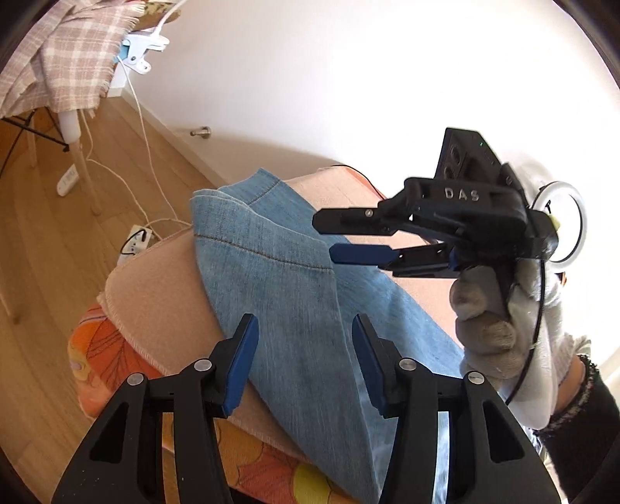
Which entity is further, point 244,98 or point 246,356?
point 244,98

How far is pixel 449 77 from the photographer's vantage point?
39.1 centimetres

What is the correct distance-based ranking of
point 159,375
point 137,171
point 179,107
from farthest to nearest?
point 179,107, point 137,171, point 159,375

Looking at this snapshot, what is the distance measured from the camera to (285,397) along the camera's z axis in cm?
11.1

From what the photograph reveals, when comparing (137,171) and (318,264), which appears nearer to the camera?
(318,264)

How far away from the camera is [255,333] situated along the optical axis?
107mm

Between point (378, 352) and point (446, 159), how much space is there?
0.528 ft

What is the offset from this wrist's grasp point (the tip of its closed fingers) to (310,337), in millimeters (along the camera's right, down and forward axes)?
(2, 16, 13)

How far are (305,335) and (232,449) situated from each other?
0.083 m

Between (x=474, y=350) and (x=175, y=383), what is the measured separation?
168mm

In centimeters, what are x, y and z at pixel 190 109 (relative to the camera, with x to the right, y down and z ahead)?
(-43.0, -54.0, 68.2)

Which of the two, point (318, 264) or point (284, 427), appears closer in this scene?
point (284, 427)

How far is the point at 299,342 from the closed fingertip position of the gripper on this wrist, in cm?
2.0

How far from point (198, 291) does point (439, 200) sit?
0.465 feet

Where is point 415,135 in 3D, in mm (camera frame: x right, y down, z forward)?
(275, -304, 503)

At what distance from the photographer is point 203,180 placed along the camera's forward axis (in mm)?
759

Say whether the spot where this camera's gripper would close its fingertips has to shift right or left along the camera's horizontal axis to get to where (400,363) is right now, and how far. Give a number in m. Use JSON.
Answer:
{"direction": "right", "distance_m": 0.034}

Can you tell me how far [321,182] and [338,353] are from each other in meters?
0.284

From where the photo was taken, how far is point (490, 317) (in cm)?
11.0

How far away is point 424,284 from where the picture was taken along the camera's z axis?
0.354 meters

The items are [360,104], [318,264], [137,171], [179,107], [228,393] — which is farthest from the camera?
[179,107]

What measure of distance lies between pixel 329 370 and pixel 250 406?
53 millimetres

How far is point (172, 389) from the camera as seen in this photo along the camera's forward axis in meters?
0.064

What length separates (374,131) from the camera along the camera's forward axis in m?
0.537

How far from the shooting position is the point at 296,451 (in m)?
0.097

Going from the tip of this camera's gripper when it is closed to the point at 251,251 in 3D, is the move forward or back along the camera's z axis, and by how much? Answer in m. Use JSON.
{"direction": "forward", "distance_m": 0.026}

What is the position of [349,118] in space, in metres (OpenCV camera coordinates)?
(0.113, -0.360, 0.544)
